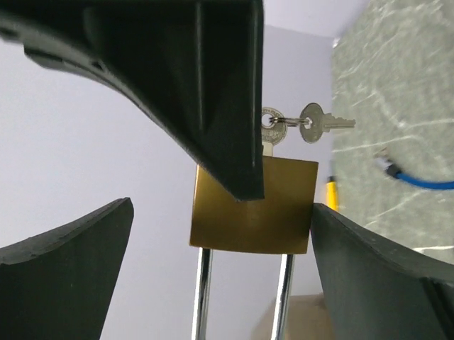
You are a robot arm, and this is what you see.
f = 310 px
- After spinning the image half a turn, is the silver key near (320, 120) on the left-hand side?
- Yes.
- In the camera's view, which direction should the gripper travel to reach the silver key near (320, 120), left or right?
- Right.
